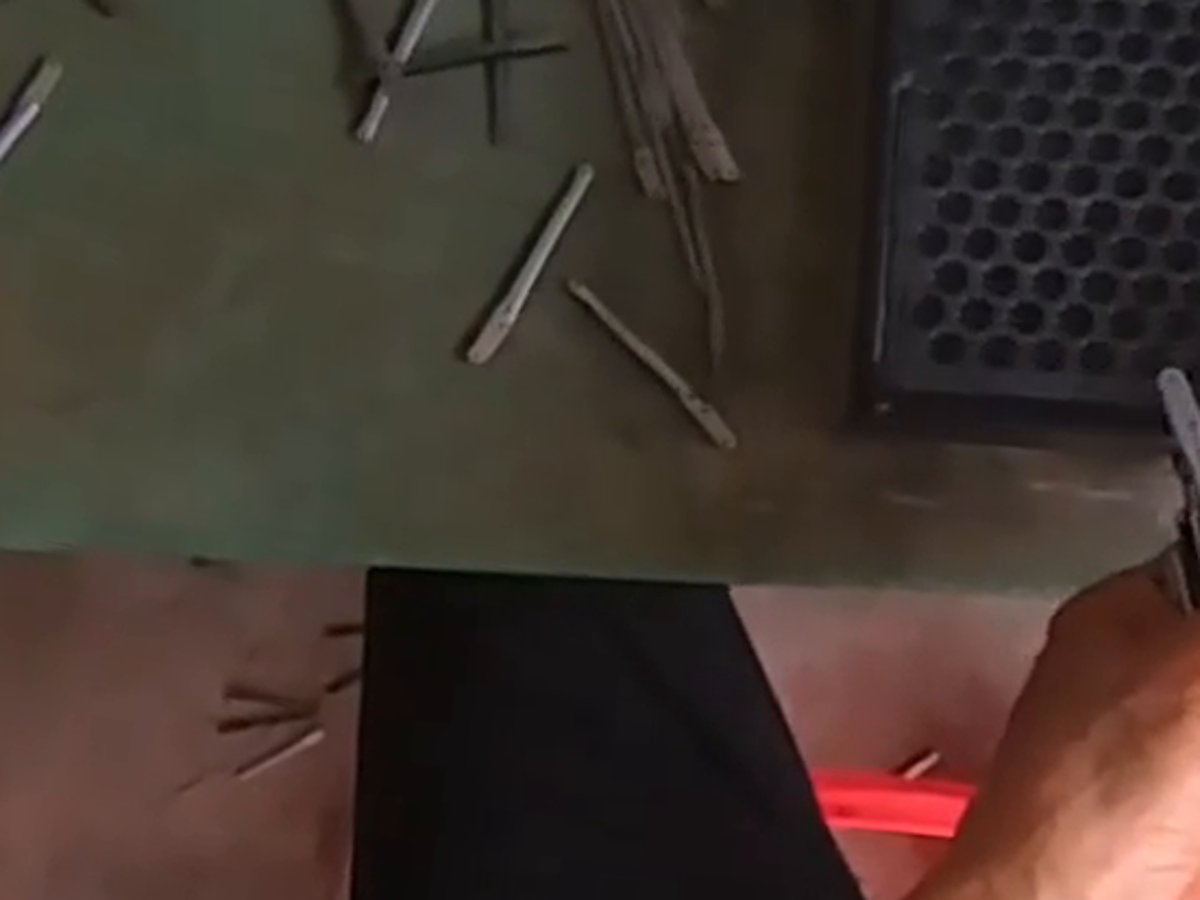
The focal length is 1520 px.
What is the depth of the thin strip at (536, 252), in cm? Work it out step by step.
Endpoints: (592, 168), (473, 365)
Real span ≈ 6.8 cm
Span in the image = √((592 - 473)² + (365 - 168)²) = 230 px
Distance from the camera = focal length × real span / span in the image = 1520 × 6.8 / 230 = 44.9 cm
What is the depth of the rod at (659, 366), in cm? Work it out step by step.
Endpoints: (571, 279), (734, 449)
Real span ≈ 6.8 cm
Span in the image = √((734 - 571)² + (449 - 279)²) = 236 px
Distance from the camera = focal length × real span / span in the image = 1520 × 6.8 / 236 = 43.8 cm
